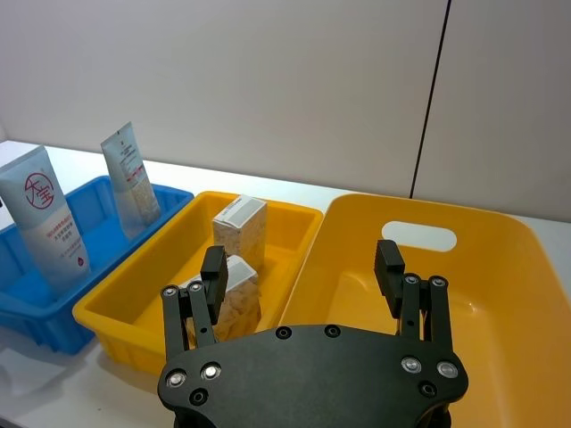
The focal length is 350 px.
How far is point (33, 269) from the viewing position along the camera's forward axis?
0.45 m

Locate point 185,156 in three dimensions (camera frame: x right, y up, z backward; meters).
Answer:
(-0.206, 0.114, -0.707)

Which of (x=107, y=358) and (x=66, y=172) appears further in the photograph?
(x=66, y=172)

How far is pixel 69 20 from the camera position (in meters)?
0.62

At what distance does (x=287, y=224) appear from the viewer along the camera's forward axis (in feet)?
1.53

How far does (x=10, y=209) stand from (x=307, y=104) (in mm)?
426

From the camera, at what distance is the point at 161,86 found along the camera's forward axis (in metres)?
0.64

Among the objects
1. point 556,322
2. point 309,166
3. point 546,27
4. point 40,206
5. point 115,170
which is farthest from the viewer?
point 309,166

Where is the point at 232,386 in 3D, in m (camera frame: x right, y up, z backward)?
(-0.016, -0.051, -0.102)

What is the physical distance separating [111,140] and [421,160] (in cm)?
45.6

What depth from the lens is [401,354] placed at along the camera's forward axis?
10.8 cm

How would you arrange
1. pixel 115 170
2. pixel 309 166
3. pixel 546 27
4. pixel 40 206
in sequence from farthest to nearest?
pixel 309 166
pixel 546 27
pixel 115 170
pixel 40 206

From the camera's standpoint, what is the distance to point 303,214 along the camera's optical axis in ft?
1.48

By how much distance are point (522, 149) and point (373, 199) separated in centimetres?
29.8

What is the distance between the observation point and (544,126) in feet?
1.64

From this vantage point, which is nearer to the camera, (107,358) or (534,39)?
(107,358)

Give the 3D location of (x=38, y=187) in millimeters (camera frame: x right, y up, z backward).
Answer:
(-248, 25, -347)

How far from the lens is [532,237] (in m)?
0.33

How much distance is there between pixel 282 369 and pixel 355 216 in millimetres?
314

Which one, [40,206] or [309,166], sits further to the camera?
[309,166]

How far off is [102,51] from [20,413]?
1.918 ft

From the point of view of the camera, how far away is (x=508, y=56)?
46.7cm

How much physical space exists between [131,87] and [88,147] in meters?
0.20
